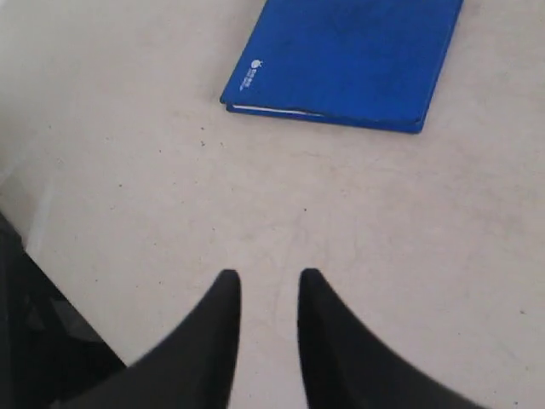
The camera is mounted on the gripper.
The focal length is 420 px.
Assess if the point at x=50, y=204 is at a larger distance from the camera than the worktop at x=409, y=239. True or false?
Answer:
true
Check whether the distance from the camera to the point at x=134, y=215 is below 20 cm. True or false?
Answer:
false
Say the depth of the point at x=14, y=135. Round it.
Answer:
~55 cm
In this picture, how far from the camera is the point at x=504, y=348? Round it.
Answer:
~24 cm
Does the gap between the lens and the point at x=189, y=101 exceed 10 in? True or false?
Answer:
true
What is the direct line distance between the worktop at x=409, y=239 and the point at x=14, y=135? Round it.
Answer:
~52 cm
